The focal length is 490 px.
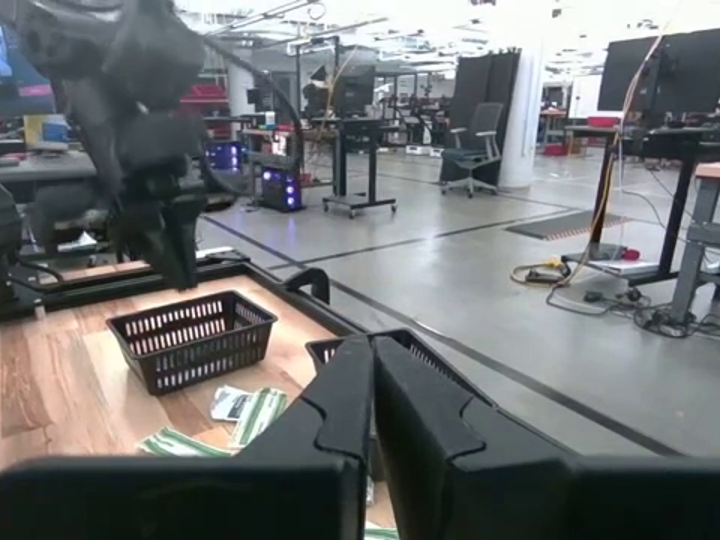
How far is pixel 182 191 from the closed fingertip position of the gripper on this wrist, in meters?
0.339

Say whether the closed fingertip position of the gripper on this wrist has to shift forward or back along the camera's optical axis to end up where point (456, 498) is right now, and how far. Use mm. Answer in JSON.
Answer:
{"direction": "back", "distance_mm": 52}

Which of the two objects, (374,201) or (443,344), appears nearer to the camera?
(443,344)

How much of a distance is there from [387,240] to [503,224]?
110.7 centimetres

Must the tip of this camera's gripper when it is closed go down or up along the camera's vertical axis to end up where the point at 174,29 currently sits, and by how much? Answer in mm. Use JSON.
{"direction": "up", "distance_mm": 213}

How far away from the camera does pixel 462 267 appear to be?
3.186 meters

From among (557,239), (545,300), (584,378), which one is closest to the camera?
(584,378)

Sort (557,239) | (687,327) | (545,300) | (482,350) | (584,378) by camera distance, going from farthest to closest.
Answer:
(557,239)
(545,300)
(687,327)
(482,350)
(584,378)

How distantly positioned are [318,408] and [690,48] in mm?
2858

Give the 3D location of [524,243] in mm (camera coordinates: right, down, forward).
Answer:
(1223, -196, 3683)

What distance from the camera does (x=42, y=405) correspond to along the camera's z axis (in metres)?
0.450

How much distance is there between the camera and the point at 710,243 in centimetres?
215.6

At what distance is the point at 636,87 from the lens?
2.478 meters

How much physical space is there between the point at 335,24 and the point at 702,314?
386.2 centimetres

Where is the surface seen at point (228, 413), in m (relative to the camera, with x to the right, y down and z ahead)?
(-0.124, 0.135, 0.443)

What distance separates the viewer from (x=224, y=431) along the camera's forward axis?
1.381 ft

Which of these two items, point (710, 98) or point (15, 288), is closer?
point (15, 288)

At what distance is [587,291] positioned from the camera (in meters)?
2.787

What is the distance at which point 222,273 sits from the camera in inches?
31.46

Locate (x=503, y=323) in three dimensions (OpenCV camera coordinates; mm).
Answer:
(702, 263, 2415)

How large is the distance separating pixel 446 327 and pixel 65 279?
187.0cm

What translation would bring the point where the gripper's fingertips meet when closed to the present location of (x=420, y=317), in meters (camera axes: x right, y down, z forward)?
(0.299, 0.220, 2.344)

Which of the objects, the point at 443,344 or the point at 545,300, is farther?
the point at 545,300

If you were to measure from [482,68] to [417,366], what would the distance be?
5.125 m

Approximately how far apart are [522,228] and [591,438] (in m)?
2.564

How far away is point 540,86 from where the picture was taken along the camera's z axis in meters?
4.586

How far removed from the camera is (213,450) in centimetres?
39.5
